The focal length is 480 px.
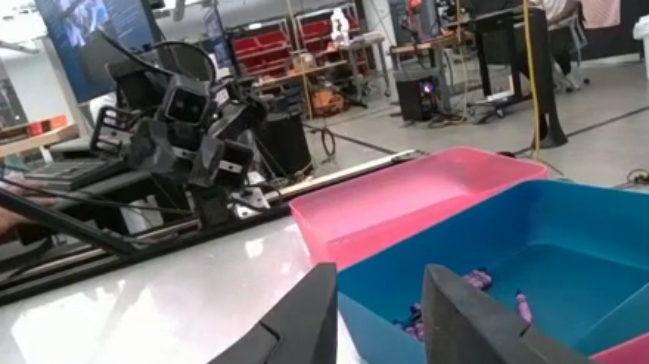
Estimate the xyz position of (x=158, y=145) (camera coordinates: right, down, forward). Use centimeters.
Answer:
(-18.6, -4.1, 54.1)

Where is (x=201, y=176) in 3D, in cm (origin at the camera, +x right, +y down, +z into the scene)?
(-15.1, -0.7, 59.3)

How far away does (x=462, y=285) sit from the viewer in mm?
90

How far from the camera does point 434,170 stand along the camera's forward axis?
0.705 metres

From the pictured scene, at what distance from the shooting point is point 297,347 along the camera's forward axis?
66 millimetres

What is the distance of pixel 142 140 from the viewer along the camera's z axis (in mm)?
535

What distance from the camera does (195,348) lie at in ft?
1.514

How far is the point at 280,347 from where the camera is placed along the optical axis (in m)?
0.066

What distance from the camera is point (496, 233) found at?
471mm

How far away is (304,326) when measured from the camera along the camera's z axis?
7.3 centimetres

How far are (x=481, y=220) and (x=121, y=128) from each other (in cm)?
40.5

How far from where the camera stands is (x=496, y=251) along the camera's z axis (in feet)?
1.549

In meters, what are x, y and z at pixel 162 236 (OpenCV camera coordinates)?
(-0.261, 0.089, 0.774)

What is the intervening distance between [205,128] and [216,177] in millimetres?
62
